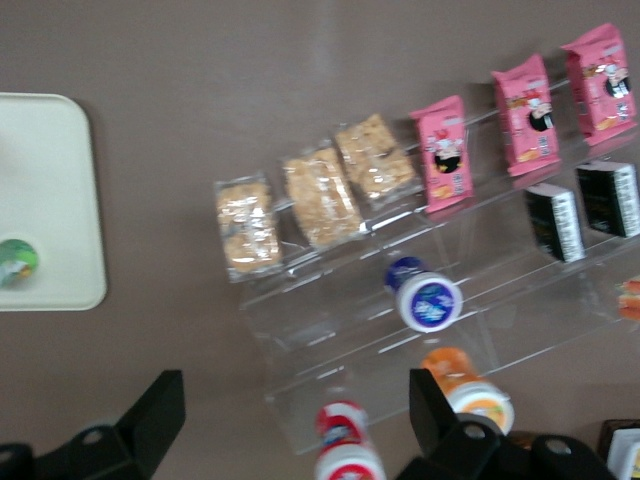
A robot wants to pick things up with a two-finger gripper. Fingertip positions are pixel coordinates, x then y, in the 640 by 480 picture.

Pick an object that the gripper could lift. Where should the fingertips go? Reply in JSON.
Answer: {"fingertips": [[217, 232], [285, 219]]}

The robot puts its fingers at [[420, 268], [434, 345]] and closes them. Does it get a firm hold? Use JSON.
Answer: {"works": false, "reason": "blocked"}

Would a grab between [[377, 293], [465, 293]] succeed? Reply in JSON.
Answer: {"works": true}

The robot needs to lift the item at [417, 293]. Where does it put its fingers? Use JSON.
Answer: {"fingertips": [[391, 319], [450, 268]]}

